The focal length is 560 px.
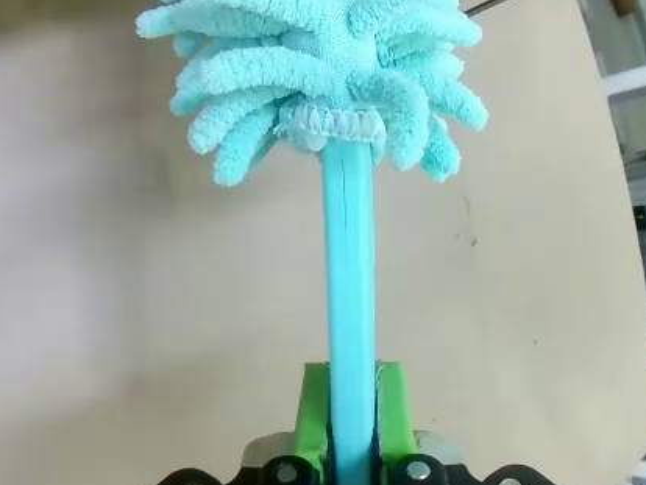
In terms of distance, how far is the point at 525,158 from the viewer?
0.348 metres

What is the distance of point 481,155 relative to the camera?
32.4 cm

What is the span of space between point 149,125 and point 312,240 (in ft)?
0.294

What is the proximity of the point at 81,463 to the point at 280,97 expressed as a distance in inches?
6.25

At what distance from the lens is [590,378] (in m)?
0.373

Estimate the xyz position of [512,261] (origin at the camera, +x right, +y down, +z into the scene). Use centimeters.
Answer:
(11.5, 1.1, 33.1)

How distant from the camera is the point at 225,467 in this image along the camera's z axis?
0.724ft

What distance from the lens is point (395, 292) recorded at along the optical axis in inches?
10.91

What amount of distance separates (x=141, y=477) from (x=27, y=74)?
0.536ft

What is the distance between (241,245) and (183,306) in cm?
3.6

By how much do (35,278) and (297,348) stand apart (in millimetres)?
115

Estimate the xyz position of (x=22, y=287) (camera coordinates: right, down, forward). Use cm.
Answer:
(-11.0, 1.5, 18.6)

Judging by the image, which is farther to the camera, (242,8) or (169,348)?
(169,348)

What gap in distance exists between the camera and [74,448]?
0.188m

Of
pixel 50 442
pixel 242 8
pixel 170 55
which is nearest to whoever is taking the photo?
pixel 242 8

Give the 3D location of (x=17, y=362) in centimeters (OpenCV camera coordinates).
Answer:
(-11.1, 4.2, 18.1)

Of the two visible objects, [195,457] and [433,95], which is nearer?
[433,95]

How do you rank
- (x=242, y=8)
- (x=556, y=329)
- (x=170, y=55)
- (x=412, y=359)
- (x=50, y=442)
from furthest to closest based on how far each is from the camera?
(x=556, y=329), (x=412, y=359), (x=170, y=55), (x=50, y=442), (x=242, y=8)

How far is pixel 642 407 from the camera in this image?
0.420 meters

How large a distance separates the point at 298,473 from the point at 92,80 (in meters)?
0.177

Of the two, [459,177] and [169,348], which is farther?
[459,177]

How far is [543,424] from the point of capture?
0.336 m

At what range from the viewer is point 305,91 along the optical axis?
0.345 ft
